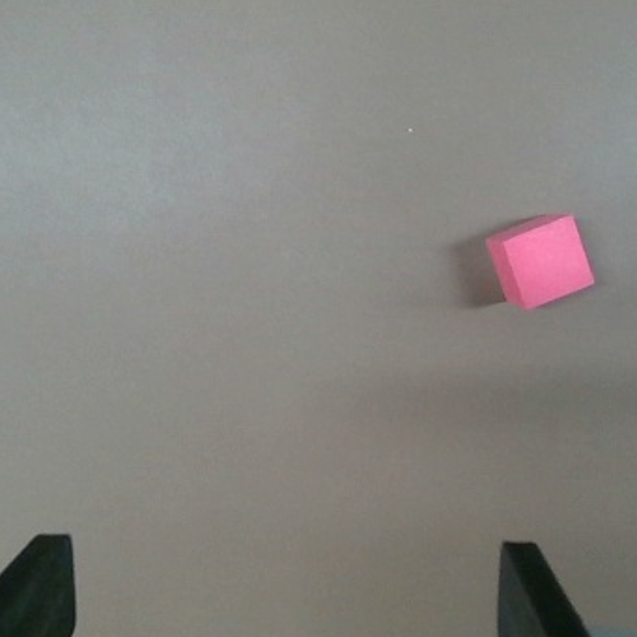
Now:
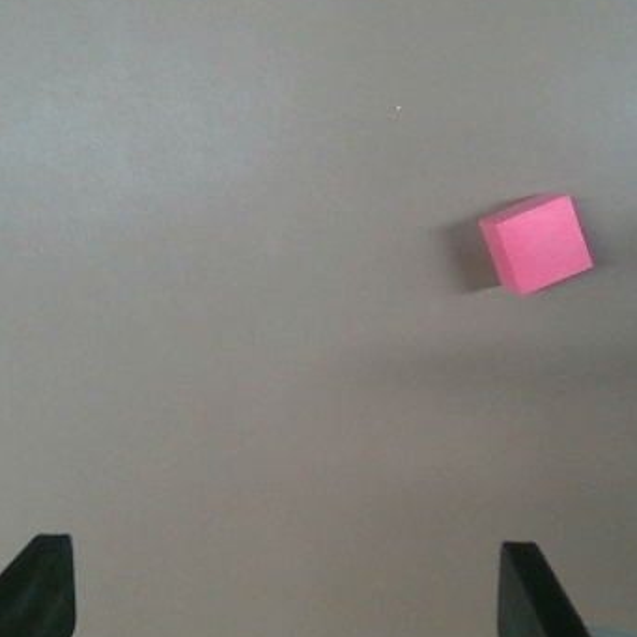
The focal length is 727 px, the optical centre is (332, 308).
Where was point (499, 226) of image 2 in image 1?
[505, 244]
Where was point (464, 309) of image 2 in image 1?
[470, 324]
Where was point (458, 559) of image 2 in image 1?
[461, 570]
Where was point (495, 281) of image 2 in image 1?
[500, 297]
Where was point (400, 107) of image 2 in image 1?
[412, 129]
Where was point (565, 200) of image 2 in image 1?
[568, 220]
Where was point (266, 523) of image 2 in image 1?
[274, 531]
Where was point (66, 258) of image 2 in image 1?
[87, 268]
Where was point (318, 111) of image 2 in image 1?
[333, 131]
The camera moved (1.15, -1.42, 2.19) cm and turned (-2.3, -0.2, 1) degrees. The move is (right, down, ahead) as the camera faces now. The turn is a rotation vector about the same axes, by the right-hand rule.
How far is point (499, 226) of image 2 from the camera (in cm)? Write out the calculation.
Match in image 1: (505, 244)
Lens distortion: small
With the camera's turn undone = (505, 244) rotated by (2.3, 0.2, -1) degrees = (507, 211)
Parallax in y = 211 − 226 = -15 px
Pixels from centre = 211 − 308 = -97 px
Depth = (focal length × move down − pixels from centre × move ahead) ÷ parallax = (727 × (-1.42) − (-97) × 2.19) ÷ (-15) = (-1032.34 − (-212.43)) ÷ (-15) = -819.91 ÷ (-15) = 54.7 cm
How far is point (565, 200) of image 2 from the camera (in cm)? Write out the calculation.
Match in image 1: (568, 220)
Lens distortion: small
With the camera's turn undone = (568, 220) rotated by (2.3, 0.2, -1) degrees = (570, 186)
Parallax in y = 186 − 200 = -14 px
Pixels from centre = 186 − 308 = -122 px
Depth = (focal length × move down − pixels from centre × move ahead) ÷ parallax = (727 × (-1.42) − (-122) × 2.19) ÷ (-14) = (-1032.34 − (-267.18)) ÷ (-14) = -765.16 ÷ (-14) = 54.7 cm
